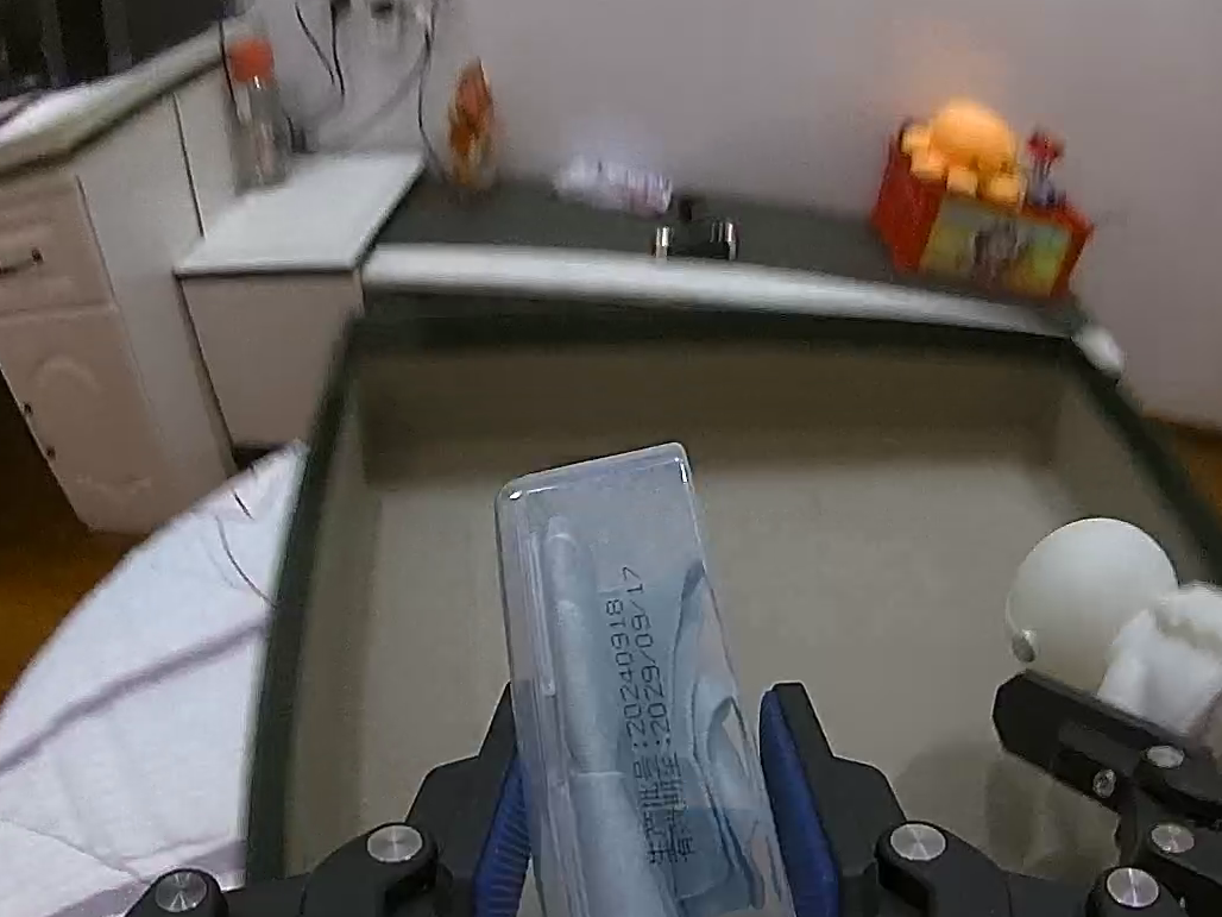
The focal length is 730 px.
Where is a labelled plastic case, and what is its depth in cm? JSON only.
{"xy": [654, 841], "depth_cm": 8.9}
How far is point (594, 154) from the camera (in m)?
1.150
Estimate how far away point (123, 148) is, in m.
0.679
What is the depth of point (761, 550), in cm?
23.8
